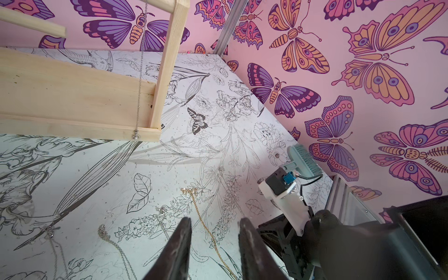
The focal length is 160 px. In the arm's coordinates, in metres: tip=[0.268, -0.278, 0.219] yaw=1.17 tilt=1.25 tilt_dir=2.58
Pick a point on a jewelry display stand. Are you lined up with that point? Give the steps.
Jewelry display stand: at (72, 92)
Going straight down, the gripper lands at: (157, 264)
Offset right in the picture ≈ -0.236 m
Offset up in the picture ≈ 0.257 m
Picture right, in the arm's axes = (cos(yaw), sin(yaw)) = (cos(1.17), sin(1.17)) = (0.390, 0.921)
Picture up, in the arm's axes = (-sin(yaw), cos(yaw)) = (-0.921, 0.390)
Move = offset right · picture right + offset up · picture up = -0.236 · (0.390, 0.921) + 0.257 · (-0.921, 0.390) = (-0.329, -0.117) m
Goal = tip + move = (0.268, -0.278) + (-0.329, -0.117) = (-0.061, -0.395) m
Distance to move = √((-0.329)² + (-0.117)²) = 0.349 m
Lined up (within 0.02 m)? 0.349 ≥ 0.02, so no
